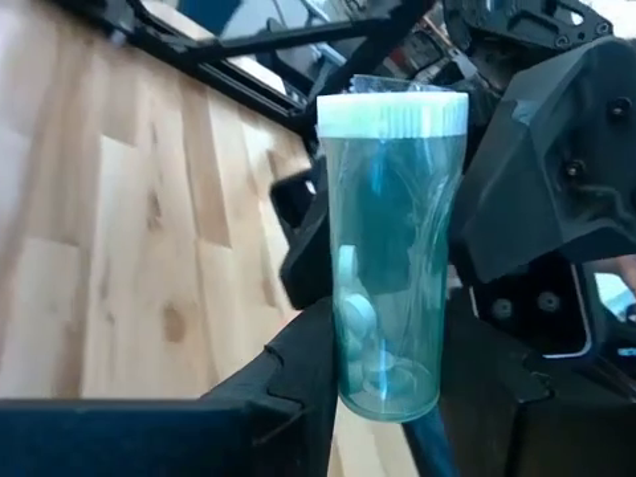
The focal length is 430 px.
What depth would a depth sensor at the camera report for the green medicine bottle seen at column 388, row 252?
Roughly 3.2 inches.

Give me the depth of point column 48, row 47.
Roughly 18.5 inches.

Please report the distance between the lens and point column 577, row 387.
Roughly 2.3 inches.

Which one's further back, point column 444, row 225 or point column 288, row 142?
Point column 288, row 142.

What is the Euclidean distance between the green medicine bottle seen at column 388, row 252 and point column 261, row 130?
Roughly 24.8 inches.

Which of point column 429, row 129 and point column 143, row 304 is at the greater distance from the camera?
Point column 143, row 304.

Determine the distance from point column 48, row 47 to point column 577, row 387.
Roughly 22.2 inches.

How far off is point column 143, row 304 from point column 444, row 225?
Roughly 12.6 inches.

